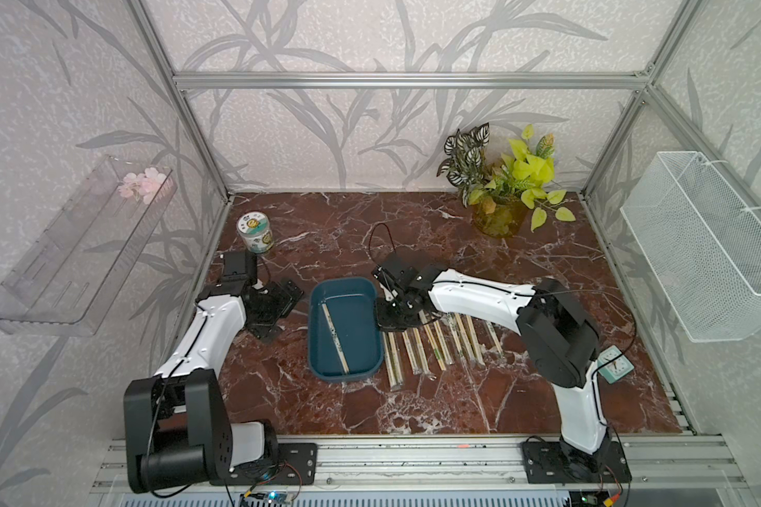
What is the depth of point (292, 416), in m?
0.81
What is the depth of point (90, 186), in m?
0.72
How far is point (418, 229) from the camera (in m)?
1.13
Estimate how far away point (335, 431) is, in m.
0.79
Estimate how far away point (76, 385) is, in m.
0.70
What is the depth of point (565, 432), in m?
0.65
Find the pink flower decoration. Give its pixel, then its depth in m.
(147, 184), 0.773 m
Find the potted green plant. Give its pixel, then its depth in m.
(498, 195), 0.988 m
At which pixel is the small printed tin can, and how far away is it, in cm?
(254, 227), 103.5 cm
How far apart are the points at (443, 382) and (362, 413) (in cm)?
18.8
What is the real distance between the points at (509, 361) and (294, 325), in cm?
52.0
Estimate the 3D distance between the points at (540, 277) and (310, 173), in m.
0.75
